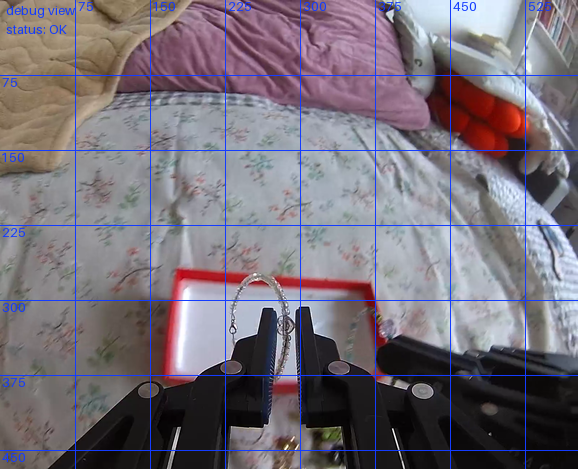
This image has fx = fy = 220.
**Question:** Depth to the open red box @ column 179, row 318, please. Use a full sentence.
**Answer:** The depth of the open red box @ column 179, row 318 is 195 mm.

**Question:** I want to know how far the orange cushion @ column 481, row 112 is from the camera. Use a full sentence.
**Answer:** The distance between the lens and the orange cushion @ column 481, row 112 is 596 mm.

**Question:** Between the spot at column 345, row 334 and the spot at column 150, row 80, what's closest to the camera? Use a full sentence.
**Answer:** Weighing the spot at column 345, row 334 against the spot at column 150, row 80 for camera distance, the nearer is the spot at column 345, row 334.

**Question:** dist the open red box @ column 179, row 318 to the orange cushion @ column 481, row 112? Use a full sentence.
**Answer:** The actual distance between the open red box @ column 179, row 318 and the orange cushion @ column 481, row 112 is close to 929 mm.

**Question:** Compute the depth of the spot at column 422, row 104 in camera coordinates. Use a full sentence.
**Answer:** The spot at column 422, row 104 appears at a camera distance of 630 mm.

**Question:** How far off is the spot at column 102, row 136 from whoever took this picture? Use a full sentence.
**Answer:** The camera sees the spot at column 102, row 136 at a depth of 313 mm.

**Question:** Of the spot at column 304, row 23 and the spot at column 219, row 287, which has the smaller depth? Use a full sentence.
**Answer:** Of the spot at column 304, row 23 and the spot at column 219, row 287, the one in front from the camera's view is the spot at column 219, row 287.

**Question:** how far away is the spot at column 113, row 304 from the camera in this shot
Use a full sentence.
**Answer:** The spot at column 113, row 304 sits 215 mm from the camera.

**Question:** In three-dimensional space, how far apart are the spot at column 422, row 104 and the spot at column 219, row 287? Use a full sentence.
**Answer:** The distance separating the spot at column 422, row 104 and the spot at column 219, row 287 is roughly 754 mm.

